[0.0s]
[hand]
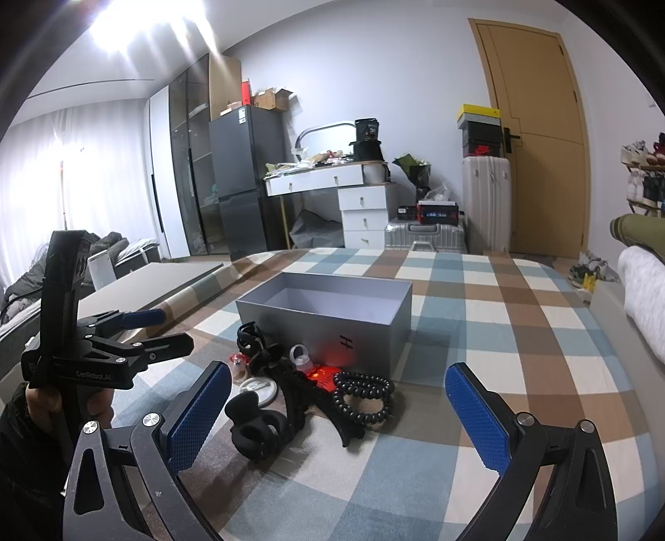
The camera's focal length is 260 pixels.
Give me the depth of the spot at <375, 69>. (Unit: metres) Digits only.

1.6

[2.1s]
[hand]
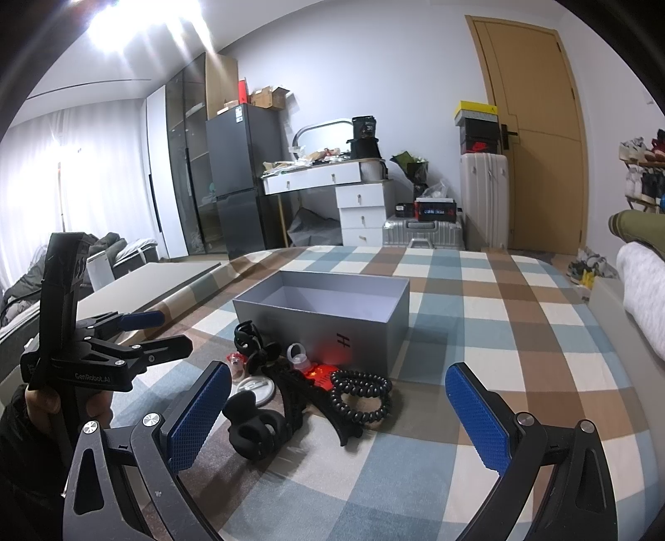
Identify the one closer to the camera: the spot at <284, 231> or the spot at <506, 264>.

spot at <506, 264>

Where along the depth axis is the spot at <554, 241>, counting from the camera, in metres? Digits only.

1.6

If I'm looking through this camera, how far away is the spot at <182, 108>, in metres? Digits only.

1.9

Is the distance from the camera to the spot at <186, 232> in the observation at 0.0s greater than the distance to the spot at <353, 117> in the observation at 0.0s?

Yep.

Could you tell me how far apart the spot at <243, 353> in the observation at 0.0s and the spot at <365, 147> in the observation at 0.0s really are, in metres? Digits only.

1.7

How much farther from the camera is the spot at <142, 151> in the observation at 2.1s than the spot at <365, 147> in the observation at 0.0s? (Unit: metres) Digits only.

0.7

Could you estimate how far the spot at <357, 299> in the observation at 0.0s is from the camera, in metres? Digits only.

0.3

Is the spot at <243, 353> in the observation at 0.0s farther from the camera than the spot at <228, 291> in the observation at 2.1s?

Nope.

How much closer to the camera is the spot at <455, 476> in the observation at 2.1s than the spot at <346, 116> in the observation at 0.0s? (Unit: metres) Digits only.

1.7

